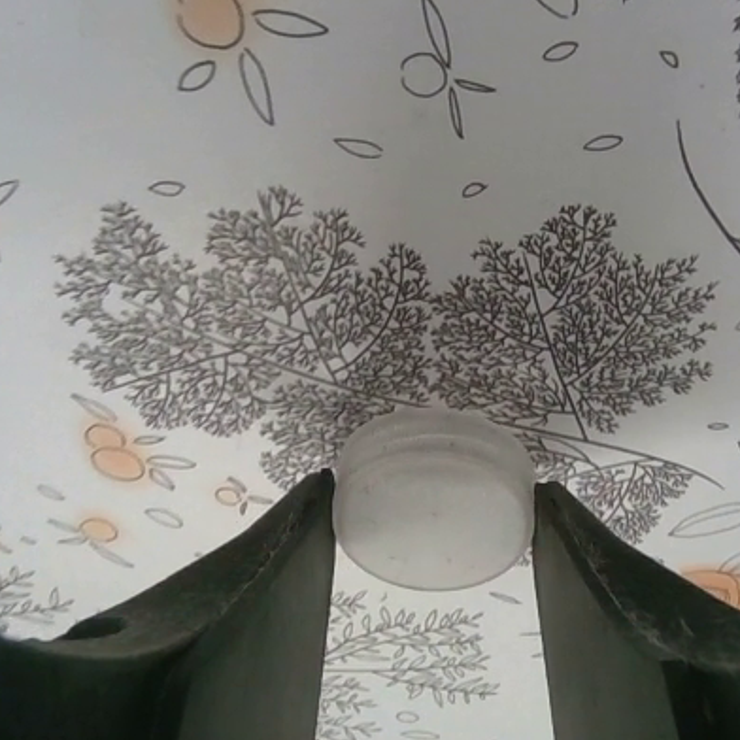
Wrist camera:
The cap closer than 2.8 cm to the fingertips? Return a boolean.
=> true
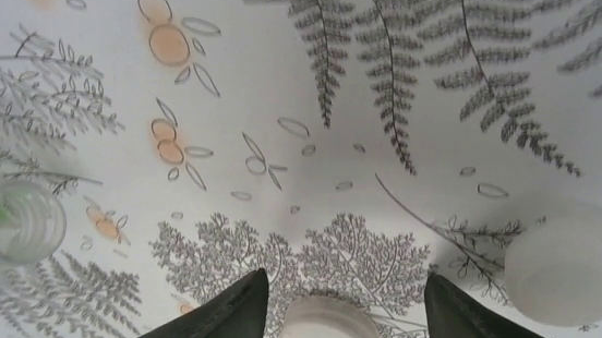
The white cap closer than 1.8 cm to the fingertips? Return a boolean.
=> false
